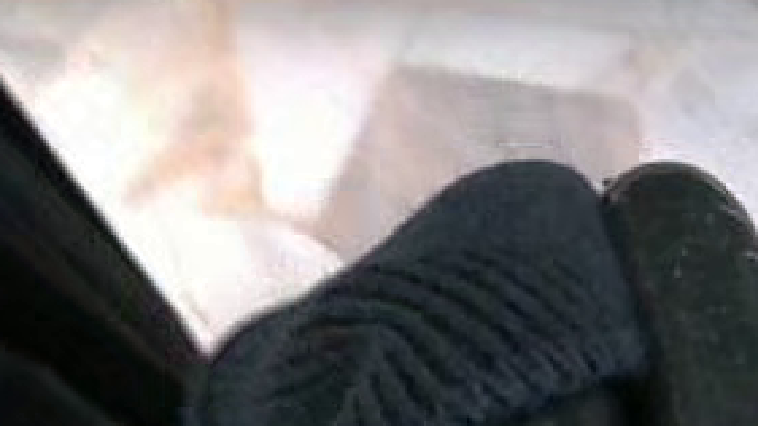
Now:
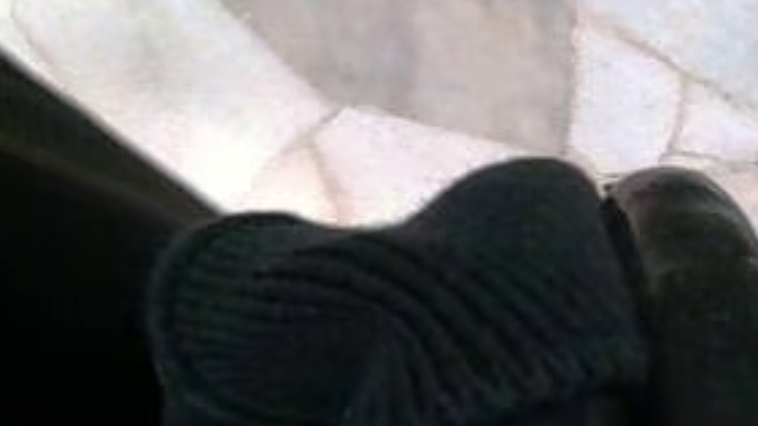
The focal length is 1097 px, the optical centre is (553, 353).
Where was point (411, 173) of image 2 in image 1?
hidden
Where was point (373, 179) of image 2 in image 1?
hidden
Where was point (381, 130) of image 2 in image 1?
hidden
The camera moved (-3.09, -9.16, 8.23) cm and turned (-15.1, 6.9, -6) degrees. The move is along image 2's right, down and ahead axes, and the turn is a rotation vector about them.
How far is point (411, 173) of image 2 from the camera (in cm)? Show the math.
Same point in image 1: hidden, so can't triangulate
Estimated depth: about 75.8 cm
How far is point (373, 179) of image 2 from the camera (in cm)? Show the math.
Same point in image 1: hidden, so can't triangulate
Estimated depth: about 75.6 cm
